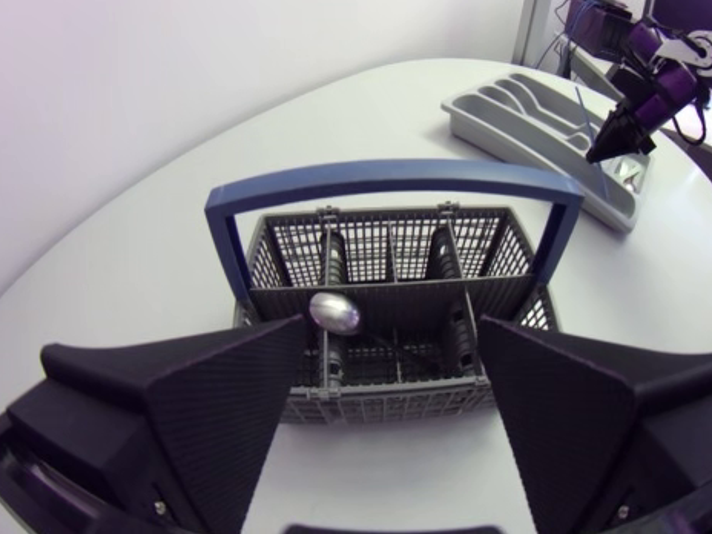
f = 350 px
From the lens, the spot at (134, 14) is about 0.34 m away.
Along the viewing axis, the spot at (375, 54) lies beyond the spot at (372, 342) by 0.43 m.
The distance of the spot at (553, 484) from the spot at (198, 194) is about 0.54 m.
